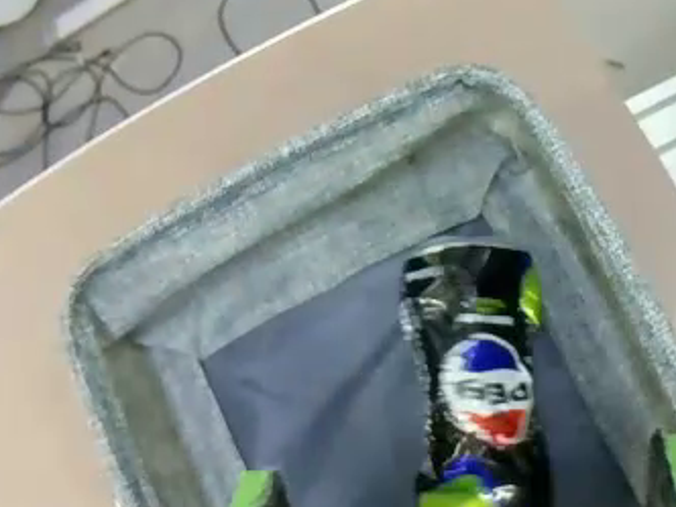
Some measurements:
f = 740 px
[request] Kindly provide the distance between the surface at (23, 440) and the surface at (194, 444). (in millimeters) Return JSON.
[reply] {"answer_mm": 119}
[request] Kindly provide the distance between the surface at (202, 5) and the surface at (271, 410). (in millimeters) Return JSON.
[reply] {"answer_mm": 1316}
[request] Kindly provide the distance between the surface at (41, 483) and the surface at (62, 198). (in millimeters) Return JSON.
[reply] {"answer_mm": 165}
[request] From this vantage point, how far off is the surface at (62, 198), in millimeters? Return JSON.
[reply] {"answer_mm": 422}
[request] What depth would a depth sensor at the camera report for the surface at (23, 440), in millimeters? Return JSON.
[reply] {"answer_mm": 393}
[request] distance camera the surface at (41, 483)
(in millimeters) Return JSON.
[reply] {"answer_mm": 384}
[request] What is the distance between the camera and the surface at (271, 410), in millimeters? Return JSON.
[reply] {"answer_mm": 355}
